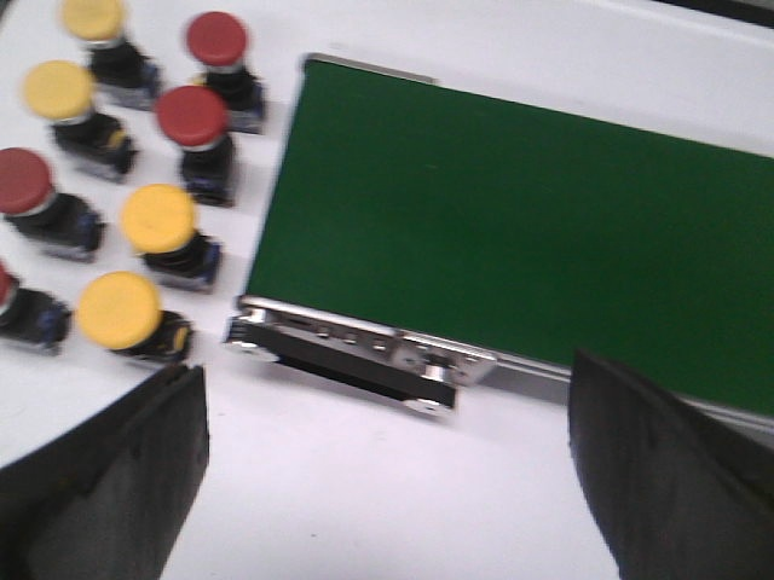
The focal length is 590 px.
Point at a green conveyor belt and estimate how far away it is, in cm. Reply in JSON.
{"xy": [506, 226], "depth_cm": 32.1}
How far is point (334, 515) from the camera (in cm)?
32.9
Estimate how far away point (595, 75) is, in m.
0.454
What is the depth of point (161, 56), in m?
0.428
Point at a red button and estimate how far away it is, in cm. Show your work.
Position in the image: (26, 174)
Edge pixels: (26, 150), (26, 212)
Apparent span = 212 − 150 = 62 px
True span ≈ 3.4 cm
Depth = focal length × true span / apparent span = 590 × 3.4 / 62 = 32.4 cm
